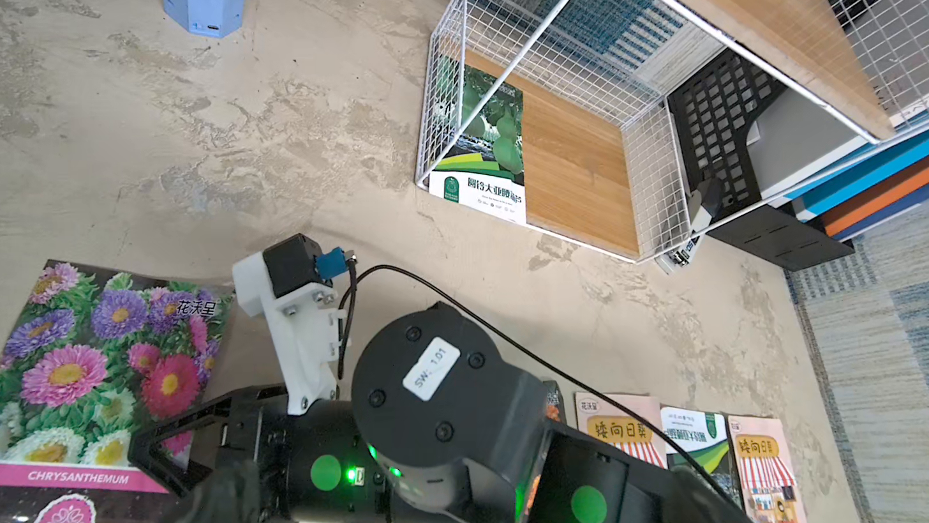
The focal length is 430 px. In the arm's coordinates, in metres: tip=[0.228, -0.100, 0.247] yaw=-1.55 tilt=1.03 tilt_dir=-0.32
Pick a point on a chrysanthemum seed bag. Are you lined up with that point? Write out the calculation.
Chrysanthemum seed bag: at (63, 407)
Where the gripper would land if lowered vertically: (281, 485)
Offset right in the image ≈ -0.123 m
Offset up in the image ≈ 0.039 m
Image right, in the arm's axes = (cos(yaw), sin(yaw)) = (cos(-1.55), sin(-1.55)) = (0.021, -1.000)
Image up, in the arm's axes = (-sin(yaw), cos(yaw)) = (1.000, 0.021)
Move = offset right × image right + offset up × image up = -0.123 × (0.021, -1.000) + 0.039 × (1.000, 0.021) = (0.036, 0.124) m
Goal = tip + move = (0.228, -0.100) + (0.036, 0.124) = (0.264, 0.024) m
Length of the move = √(0.036² + 0.124²) = 0.129 m
Lined up (within 0.02 m)? 0.129 ≥ 0.02, so no
